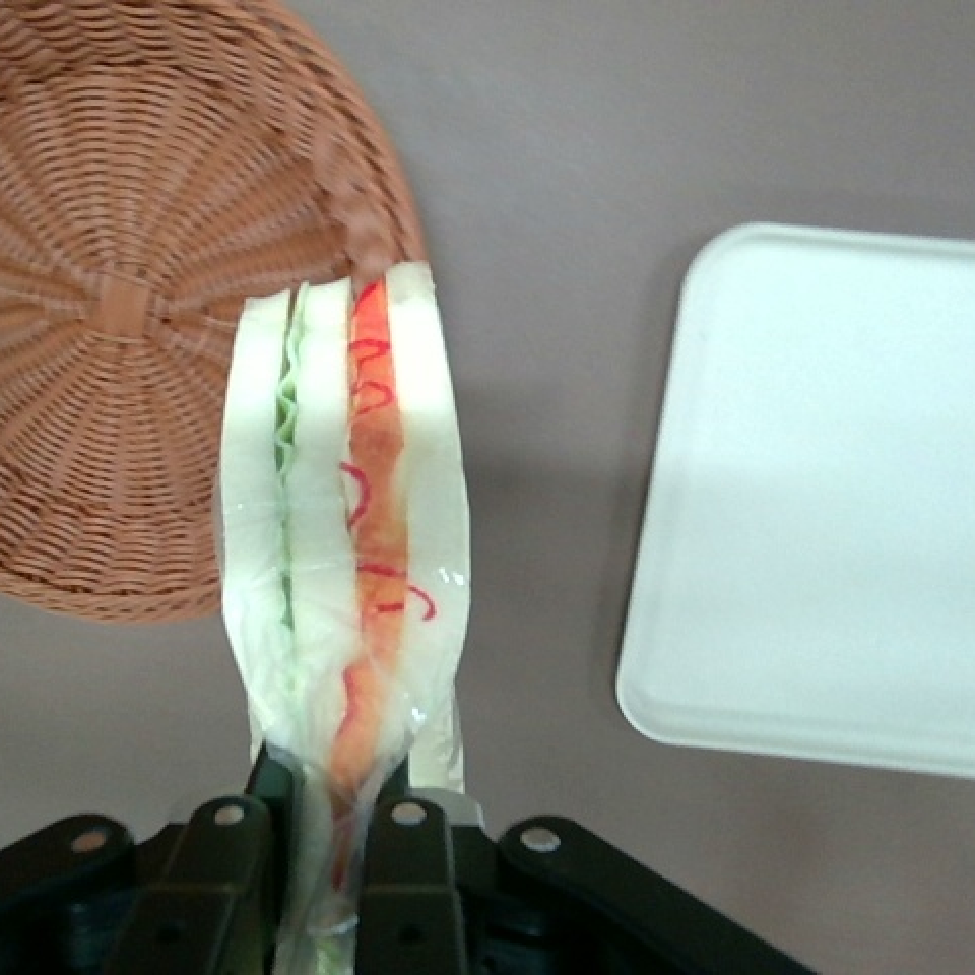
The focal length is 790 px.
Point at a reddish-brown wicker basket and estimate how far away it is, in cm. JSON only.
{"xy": [13, 346], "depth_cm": 39.6}
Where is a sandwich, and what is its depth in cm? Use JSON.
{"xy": [348, 551], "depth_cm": 15.1}
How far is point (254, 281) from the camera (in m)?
0.375
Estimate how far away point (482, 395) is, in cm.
39.6
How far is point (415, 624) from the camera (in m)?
0.144
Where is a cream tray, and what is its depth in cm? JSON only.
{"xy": [852, 508], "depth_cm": 39.5}
